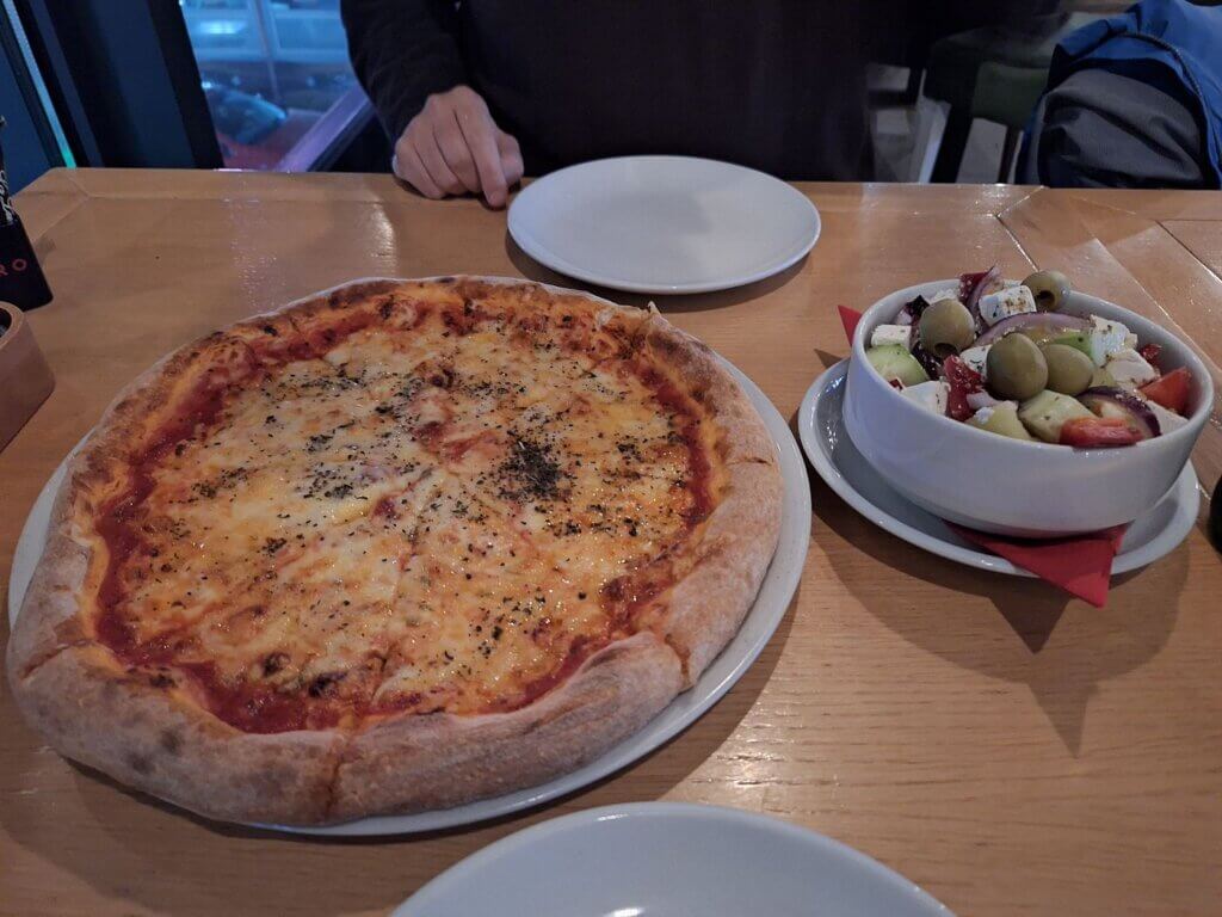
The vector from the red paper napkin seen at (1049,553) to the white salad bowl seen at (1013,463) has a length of 0.045 m.
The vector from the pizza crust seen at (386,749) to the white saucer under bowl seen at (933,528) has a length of 0.255 m.
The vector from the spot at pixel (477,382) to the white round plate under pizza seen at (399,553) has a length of 0.133 m.
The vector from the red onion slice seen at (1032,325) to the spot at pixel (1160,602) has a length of 0.130 m.
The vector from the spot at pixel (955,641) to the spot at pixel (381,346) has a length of 0.333 m.
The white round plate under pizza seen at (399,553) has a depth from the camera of 0.474 m.
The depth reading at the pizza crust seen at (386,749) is 0.379 m.
